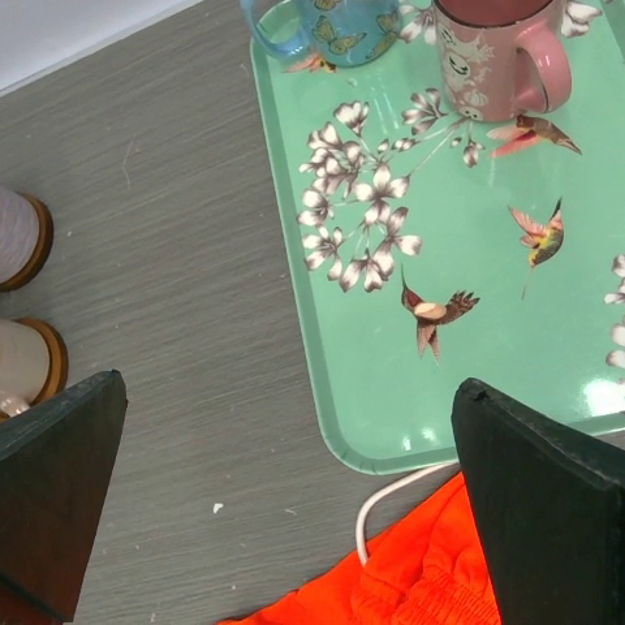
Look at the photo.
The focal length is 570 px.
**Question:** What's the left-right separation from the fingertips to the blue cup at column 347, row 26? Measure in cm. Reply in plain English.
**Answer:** The TCP must translate sideways to align with the blue cup at column 347, row 26, by 4.6 centimeters right.

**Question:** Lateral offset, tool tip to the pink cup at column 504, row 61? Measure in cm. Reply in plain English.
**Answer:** With respect to the gripper tips, the lateral displacement of the pink cup at column 504, row 61 is 14.6 centimeters right.

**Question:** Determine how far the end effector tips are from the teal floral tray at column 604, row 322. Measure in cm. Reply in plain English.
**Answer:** The Euclidean distance from the gripper fingertips to the teal floral tray at column 604, row 322 is 34.0 centimeters.

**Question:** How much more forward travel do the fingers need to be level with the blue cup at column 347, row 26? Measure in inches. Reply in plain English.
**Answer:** Projected onto the approach axis, the distance from the fingertips to the blue cup at column 347, row 26 comes to 15.7 inches.

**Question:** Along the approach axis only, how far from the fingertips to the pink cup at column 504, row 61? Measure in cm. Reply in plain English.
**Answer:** Only counting the approach direction, the pink cup at column 504, row 61 is forward of the fingertip plane by 29.7 centimeters.

